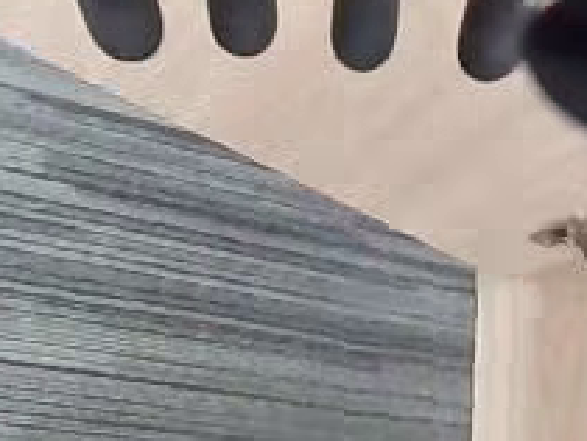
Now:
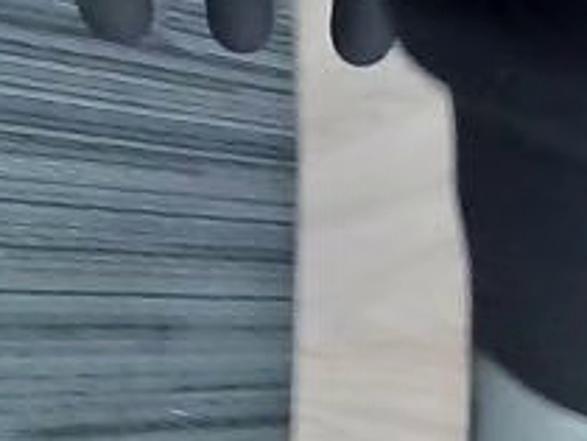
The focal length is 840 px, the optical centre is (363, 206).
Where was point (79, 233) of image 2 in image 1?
[262, 425]
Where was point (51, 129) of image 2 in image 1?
[247, 322]
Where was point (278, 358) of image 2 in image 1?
out of view
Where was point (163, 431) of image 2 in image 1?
out of view
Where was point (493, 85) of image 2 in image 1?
on the gripper
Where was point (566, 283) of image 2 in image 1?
on the gripper
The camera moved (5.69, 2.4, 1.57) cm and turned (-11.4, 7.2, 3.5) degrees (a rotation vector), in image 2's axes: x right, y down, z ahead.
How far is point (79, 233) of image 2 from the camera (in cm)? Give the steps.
Same point in image 1: (262, 425)
Lens distortion: small
Corrected for the turn = (262, 425) rotated by (11.4, -7.2, -3.5) degrees = (166, 265)
Parallax in x = 166 - 79 = 87 px
Pixels from centre = 166 - 363 = -197 px
Depth = (focal length × move right - pixels from centre × move ahead) / parallax = (840 × 5.69 - (-197) × 1.57) / 87 = (4779.6 - (-309.29)) / 87 = 5088.89 / 87 = 58.5 cm
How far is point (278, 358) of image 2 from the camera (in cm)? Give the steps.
Same point in image 1: out of view, so can't triangulate
Depth by eye ≈ 65.7 cm
